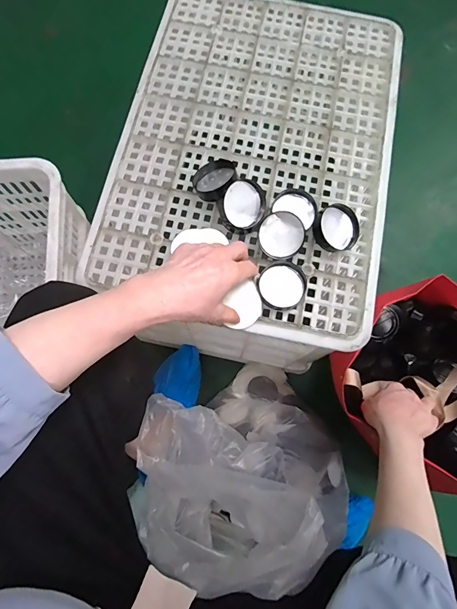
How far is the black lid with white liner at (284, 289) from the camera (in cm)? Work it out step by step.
Edges: (257, 286), (306, 286)
True size ≈ 6.9 cm
Size in pixels = 306 − 257 = 49 px
Focal length ≈ 360 px
Distance from the camera = focal length × true size ÷ size in pixels = 360 × 6.9 ÷ 49 = 50.7 cm
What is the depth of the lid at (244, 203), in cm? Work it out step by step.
Edges: (241, 179), (241, 234)
True size ≈ 7.8 cm
Size in pixels = 234 − 179 = 55 px
Distance from the camera = focal length × true size ÷ size in pixels = 360 × 7.8 ÷ 55 = 51.1 cm
